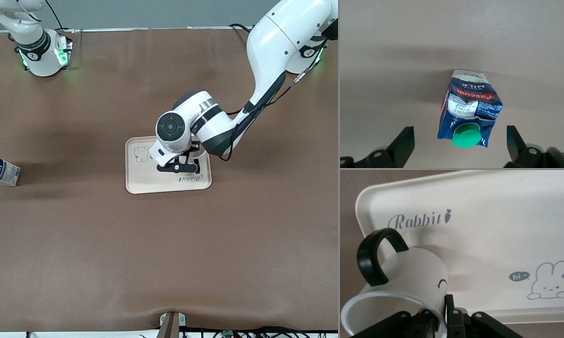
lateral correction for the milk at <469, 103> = right
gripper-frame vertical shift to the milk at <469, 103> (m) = up: 0.02
